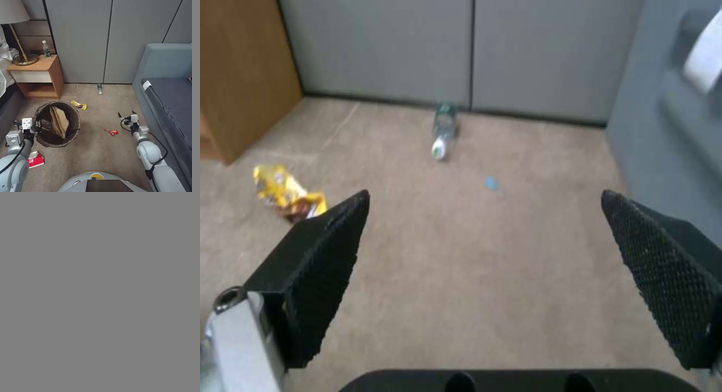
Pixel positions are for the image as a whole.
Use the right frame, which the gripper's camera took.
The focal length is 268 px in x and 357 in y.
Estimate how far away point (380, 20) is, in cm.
76.1
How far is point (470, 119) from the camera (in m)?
0.819
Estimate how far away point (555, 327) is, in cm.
41.2
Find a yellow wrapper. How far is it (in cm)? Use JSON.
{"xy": [287, 193], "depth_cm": 57.1}
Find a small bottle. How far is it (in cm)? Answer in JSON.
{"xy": [444, 131], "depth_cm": 73.8}
